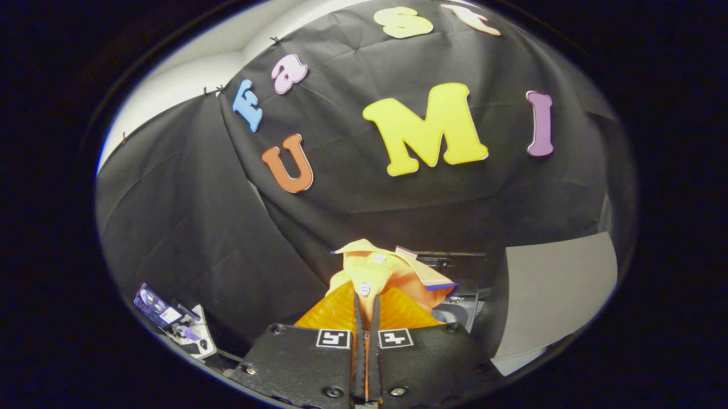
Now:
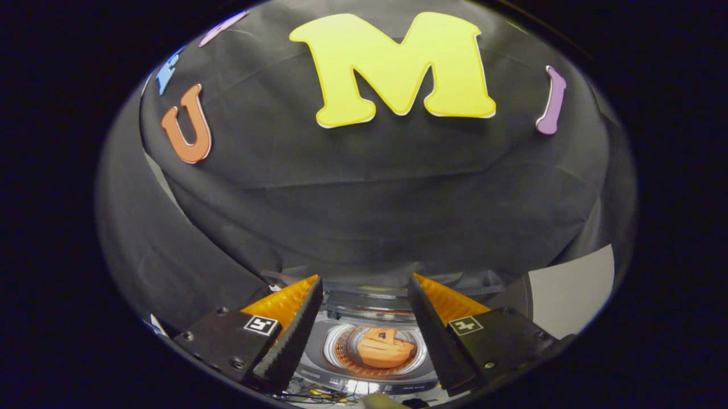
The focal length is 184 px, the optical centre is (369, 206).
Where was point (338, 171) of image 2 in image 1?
[401, 201]
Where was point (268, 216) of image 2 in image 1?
[350, 233]
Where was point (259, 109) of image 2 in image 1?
[347, 162]
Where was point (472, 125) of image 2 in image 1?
[477, 164]
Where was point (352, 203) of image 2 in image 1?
[410, 222]
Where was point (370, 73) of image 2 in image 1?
[412, 142]
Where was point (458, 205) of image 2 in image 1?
[480, 220]
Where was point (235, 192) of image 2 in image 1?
[325, 215]
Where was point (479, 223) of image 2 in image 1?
[500, 232]
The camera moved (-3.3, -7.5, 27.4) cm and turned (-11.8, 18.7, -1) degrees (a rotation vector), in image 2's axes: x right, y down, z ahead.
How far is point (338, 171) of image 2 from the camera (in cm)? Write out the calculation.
Match in image 1: (401, 201)
Lens distortion: small
Corrected for the turn = (401, 201) rotated by (11.8, -18.7, 1) degrees = (341, 162)
Parallax in y = 162 - 171 = -9 px, too small to triangulate
Depth ≈ 43.5 cm
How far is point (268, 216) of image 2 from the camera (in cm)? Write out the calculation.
Match in image 1: (350, 233)
Lens distortion: too large to triangulate
Depth ≈ 59.1 cm
